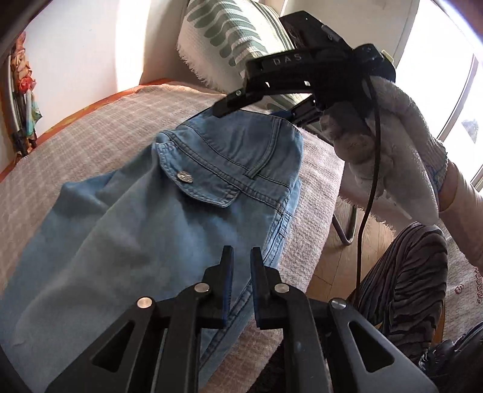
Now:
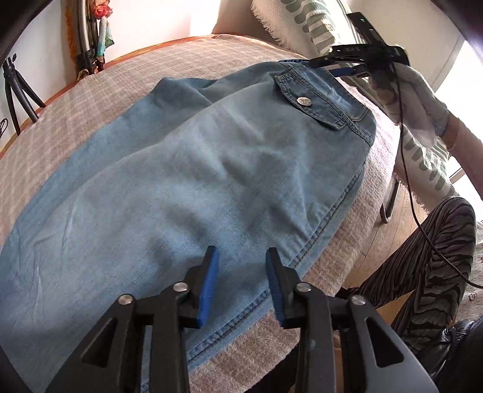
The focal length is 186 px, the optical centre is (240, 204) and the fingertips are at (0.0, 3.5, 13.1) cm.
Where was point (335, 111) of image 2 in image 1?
[222, 180]
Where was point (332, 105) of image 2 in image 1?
[219, 174]
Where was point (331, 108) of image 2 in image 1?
[218, 179]
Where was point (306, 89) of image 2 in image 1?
[188, 160]
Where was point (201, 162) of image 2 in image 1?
[96, 293]
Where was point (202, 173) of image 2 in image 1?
[101, 302]
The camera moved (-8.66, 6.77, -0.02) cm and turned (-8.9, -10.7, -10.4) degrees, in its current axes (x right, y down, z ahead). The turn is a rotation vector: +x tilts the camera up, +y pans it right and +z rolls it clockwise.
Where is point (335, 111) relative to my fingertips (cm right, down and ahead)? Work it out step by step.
Same point in image 1: (222, 180)
Lens distortion: too large to triangulate
Depth ~ 18.6 cm
Right of the camera ~ 11.6 cm
Down from the camera ~ -11.4 cm
From the fingertips = (right, down, depth) - fingertips = (11.6, -11.4, 18.6) - (0.0, 3.5, 13.1) = (11.6, -14.9, 5.5) cm
Between the fingers? no
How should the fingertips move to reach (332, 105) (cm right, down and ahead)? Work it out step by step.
Same point in image 1: (219, 174)
Lens distortion: too large to triangulate
Depth ~ 18.7 cm
Right of the camera ~ 11.4 cm
Down from the camera ~ -12.2 cm
From the fingertips = (right, down, depth) - fingertips = (11.4, -12.2, 18.7) - (0.0, 3.5, 13.1) = (11.4, -15.7, 5.6) cm
Between the fingers? no
